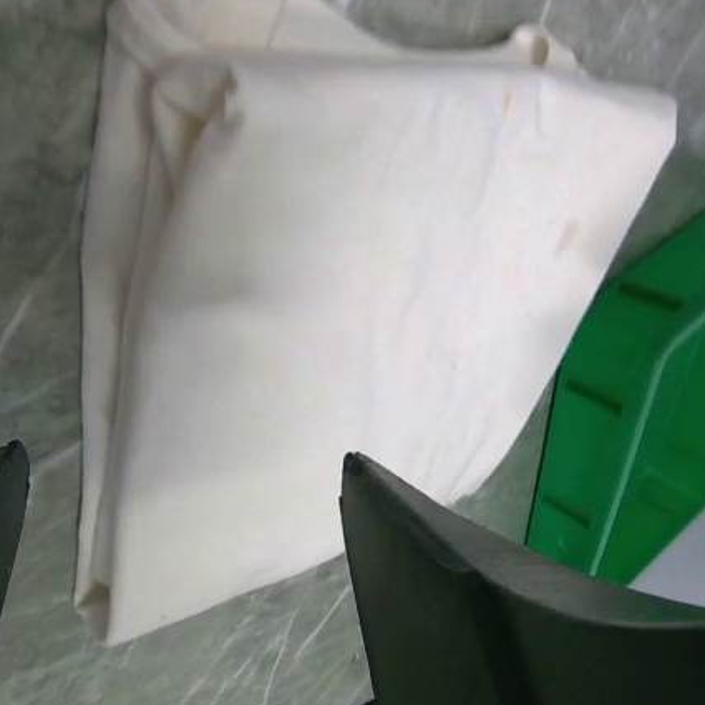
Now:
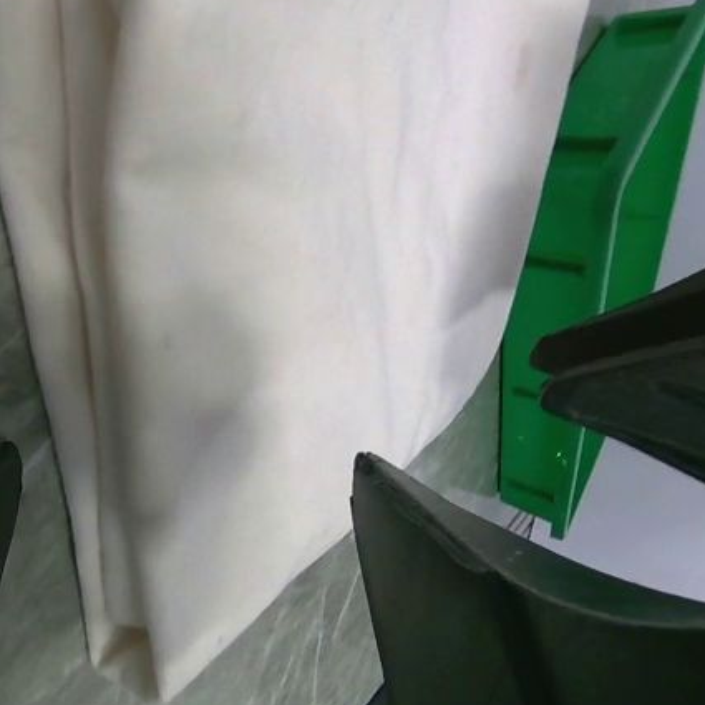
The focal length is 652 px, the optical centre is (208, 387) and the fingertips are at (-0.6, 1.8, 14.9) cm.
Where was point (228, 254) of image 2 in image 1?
[226, 355]
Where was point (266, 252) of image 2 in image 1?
[261, 358]
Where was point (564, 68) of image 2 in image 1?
[609, 245]
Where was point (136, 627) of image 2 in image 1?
[105, 585]
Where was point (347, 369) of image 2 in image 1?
[323, 449]
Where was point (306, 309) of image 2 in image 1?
[290, 401]
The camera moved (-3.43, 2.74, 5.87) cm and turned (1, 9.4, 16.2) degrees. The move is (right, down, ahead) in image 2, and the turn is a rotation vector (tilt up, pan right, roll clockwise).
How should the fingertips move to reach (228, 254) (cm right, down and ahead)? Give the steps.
Same point in image 1: (226, 355)
Lens distortion: small
With the camera's turn undone = (226, 355) rotated by (-1, -9.4, -16.2) degrees = (112, 377)
Shift in y = 377 - 254 = 123 px
Pixels from centre = 377 - 387 = -10 px
Depth = (focal length * move down - pixels from centre * move ahead) / shift = (652 * 2.74 - (-10) * 5.87) / 123 = (1786.48 - (-58.7)) / 123 = 1845.18 / 123 = 15.0 cm
Right of the camera = (x - centre x) * depth / focal length = (228 - 208) * 15.0 / 652 = 0.5 cm
Down from the camera = (y - centre y) * depth / focal length = (254 - 387) * 15.0 / 652 = -3.1 cm
From the fingertips = (right, down, depth) - fingertips = (0.5, -3.1, 15.0) - (-0.6, 1.8, 14.9) = (1.1, -4.9, 0.1) cm
Between the fingers? no
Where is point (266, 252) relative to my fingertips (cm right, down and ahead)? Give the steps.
Same point in image 1: (261, 358)
Lens distortion: small
With the camera's turn undone = (261, 358) rotated by (-1, -9.4, -16.2) degrees = (147, 371)
Shift in x = 147 - 266 = -119 px
Pixels from centre = 147 - 208 = -61 px
Depth = (focal length * move right - pixels from centre * move ahead) / shift = (652 * (-3.43) - (-61) * 5.87) / (-119) = (-2236.36 - (-358.07)) / (-119) = -1878.29 / (-119) = 15.8 cm
Right of the camera = (x - centre x) * depth / focal length = (266 - 208) * 15.8 / 652 = 1.4 cm
Down from the camera = (y - centre y) * depth / focal length = (252 - 387) * 15.8 / 652 = -3.3 cm
From the fingertips = (right, down, depth) - fingertips = (1.4, -3.3, 15.8) - (-0.6, 1.8, 14.9) = (2.0, -5.1, 0.9) cm
Between the fingers? no
